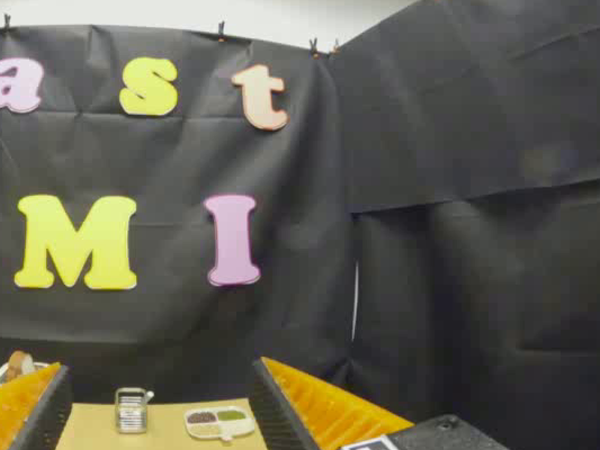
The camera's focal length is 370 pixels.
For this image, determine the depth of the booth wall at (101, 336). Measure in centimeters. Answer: 85.0
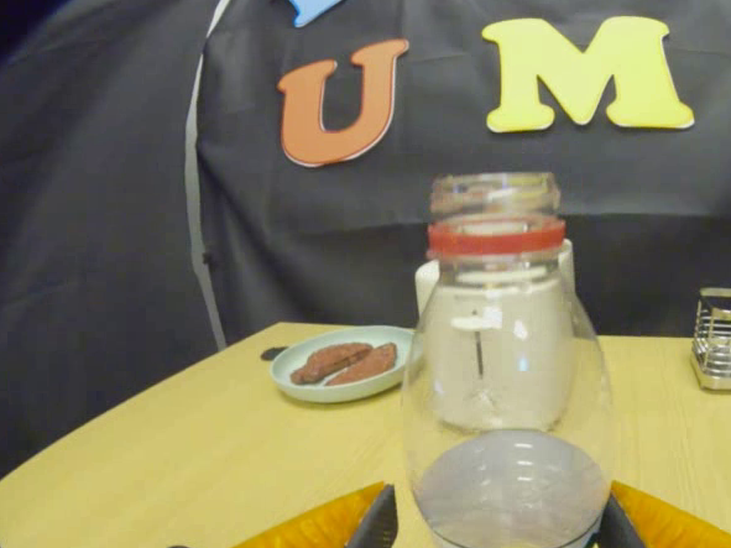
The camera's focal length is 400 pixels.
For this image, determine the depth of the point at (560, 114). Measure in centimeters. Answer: 56.6
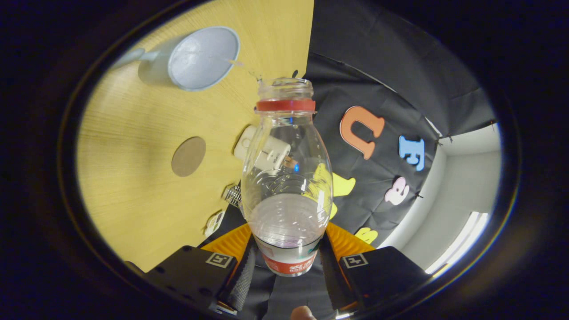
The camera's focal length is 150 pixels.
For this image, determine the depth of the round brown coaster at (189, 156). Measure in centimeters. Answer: 29.5
